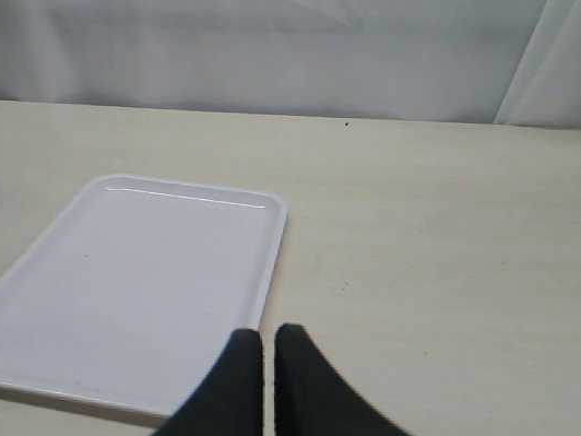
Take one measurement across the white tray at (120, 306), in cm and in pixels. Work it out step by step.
Actual span ≈ 19.6 cm
Opposite edges: (10, 269), (261, 313)
Apparent span = √((261 − 10)² + (313 − 269)²) = 255 px
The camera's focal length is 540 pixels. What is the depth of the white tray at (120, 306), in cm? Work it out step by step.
Distance = focal length × actual span ÷ apparent span = 540 × 19.6 ÷ 255 = 41.5 cm
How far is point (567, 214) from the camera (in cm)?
51.2
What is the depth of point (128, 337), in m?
0.373
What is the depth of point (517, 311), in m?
0.400
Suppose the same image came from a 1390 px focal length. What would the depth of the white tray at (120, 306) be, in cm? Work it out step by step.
Distance = focal length × actual span ÷ apparent span = 1390 × 19.6 ÷ 255 = 106.8 cm
